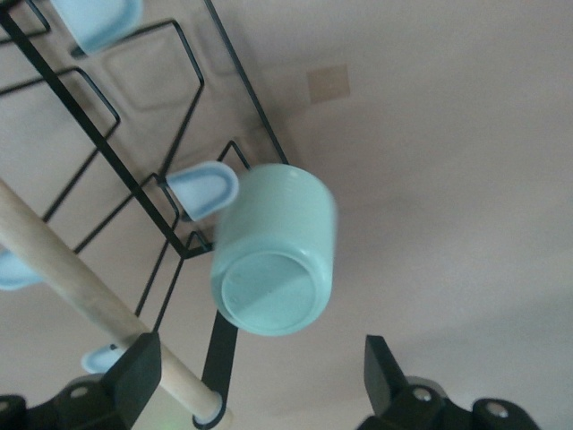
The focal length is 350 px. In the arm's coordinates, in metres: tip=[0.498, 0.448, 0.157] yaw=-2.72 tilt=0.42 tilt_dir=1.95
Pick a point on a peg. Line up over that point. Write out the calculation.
Peg: at (205, 186)
Where the gripper would land: (268, 303)
Gap right in the picture ≈ -0.020 m
Gap up in the picture ≈ 0.077 m
Picture right, in the arm's axes = (cos(yaw), sin(yaw)) = (cos(-2.72), sin(-2.72)) = (-0.912, -0.409)
Picture up, in the arm's axes = (-sin(yaw), cos(yaw)) = (0.409, -0.912)
Move = gap right * picture right + gap up * picture up = -0.020 * (-0.912, -0.409) + 0.077 * (0.409, -0.912) = (0.050, -0.062) m
New position = tip + move = (0.498, 0.448) + (0.050, -0.062) = (0.548, 0.386) m
Length of the move = sqrt(0.050^2 + (-0.062)^2) = 0.080 m
Lined up to begin with (within 0.02 m)? 0.080 >= 0.02, so no
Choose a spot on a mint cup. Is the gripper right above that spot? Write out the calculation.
Mint cup: at (277, 254)
Where the gripper would land: (268, 303)
Gap right in the picture ≈ 0.005 m
Gap up in the picture ≈ 0.031 m
Picture right, in the arm's axes = (cos(yaw), sin(yaw)) = (cos(-2.72), sin(-2.72)) = (-0.912, -0.409)
Picture up, in the arm's axes = (-sin(yaw), cos(yaw)) = (0.409, -0.912)
Move = gap right * picture right + gap up * picture up = 0.005 * (-0.912, -0.409) + 0.031 * (0.409, -0.912) = (0.008, -0.030) m
New position = tip + move = (0.498, 0.448) + (0.008, -0.030) = (0.506, 0.418) m
Length of the move = sqrt(0.008^2 + (-0.030)^2) = 0.031 m
Lined up (within 0.02 m)? 0.031 >= 0.02, so no
